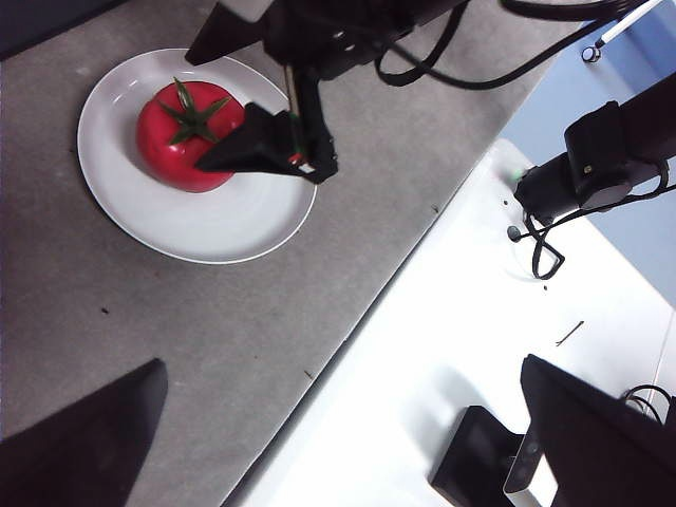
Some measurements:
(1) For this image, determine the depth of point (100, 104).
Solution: 364 millimeters.
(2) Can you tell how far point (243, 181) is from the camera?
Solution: 409 millimeters.
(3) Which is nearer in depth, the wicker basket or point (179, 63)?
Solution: No wicker basket in this image.
